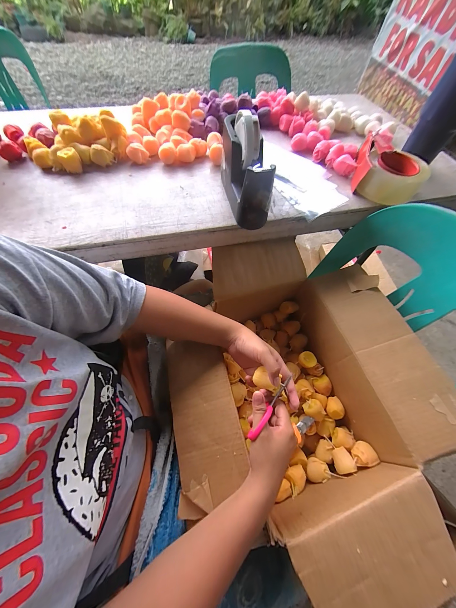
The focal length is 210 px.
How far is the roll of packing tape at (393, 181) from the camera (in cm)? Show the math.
Edge pixels: (362, 178), (428, 178)
Real size ≈ 13.8 cm
Size in the image = 428 - 362 = 66 px
Distance from the camera = focal length · real size / size in the image = 210 · 13.8 / 66 = 43.9 cm
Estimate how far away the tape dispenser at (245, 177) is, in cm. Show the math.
Edge pixels: (248, 109), (248, 230)
Real size ≈ 21.5 cm
Size in the image = 230 - 109 = 121 px
Distance from the camera = focal length · real size / size in the image = 210 · 21.5 / 121 = 37.3 cm
